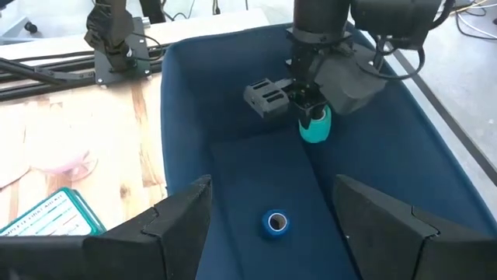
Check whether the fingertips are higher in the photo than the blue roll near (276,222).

yes

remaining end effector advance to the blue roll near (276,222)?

26.3cm

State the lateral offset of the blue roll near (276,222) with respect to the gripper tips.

right by 3.6cm

